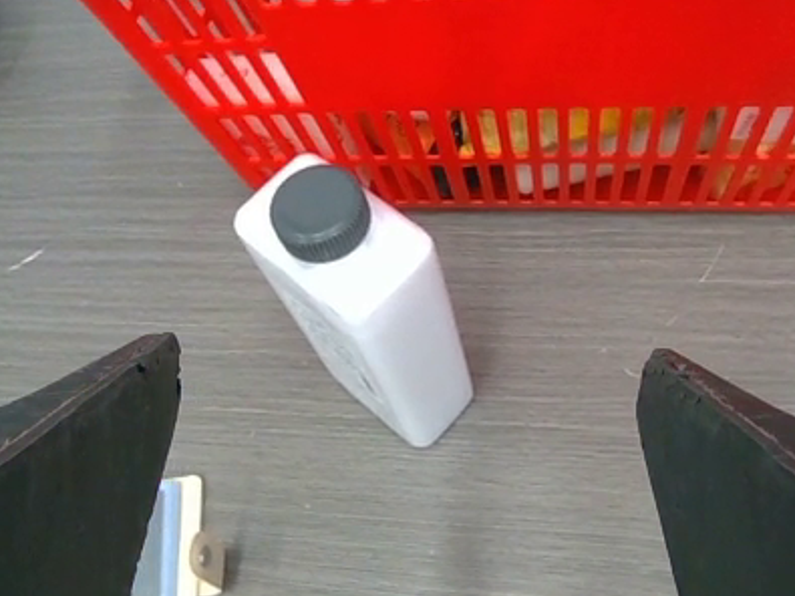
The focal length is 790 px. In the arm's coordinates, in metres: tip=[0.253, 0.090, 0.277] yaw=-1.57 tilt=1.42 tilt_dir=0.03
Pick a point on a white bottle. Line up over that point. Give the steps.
White bottle: pixel (355, 268)
Where the gripper would land: (512, 587)
Offset right in the picture ≈ -0.037 m
Offset up in the picture ≈ 0.081 m
Picture right, in the arm's axes = (cos(yaw), sin(yaw)) = (cos(-1.57), sin(-1.57)) = (0.001, -1.000)
Picture up, in the arm's axes = (-sin(yaw), cos(yaw)) = (1.000, 0.001)
Move = offset right · picture right + offset up · picture up = -0.037 · (0.001, -1.000) + 0.081 · (1.000, 0.001) = (0.081, 0.037) m
Target = tip + move = (0.253, 0.090) + (0.081, 0.037) = (0.334, 0.127) m
Distance to move = √(0.081² + 0.037²) = 0.089 m
Lined up to begin with (within 0.02 m)? 0.089 ≥ 0.02, so no
